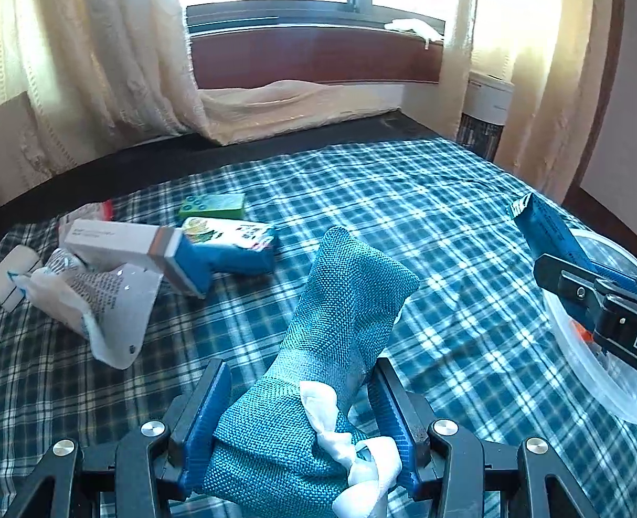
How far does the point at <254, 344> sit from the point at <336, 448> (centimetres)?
13 cm
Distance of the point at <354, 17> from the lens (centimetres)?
54 cm
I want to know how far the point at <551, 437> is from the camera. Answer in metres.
0.15 m
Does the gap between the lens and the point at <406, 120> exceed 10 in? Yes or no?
yes
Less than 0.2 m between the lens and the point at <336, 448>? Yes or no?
yes
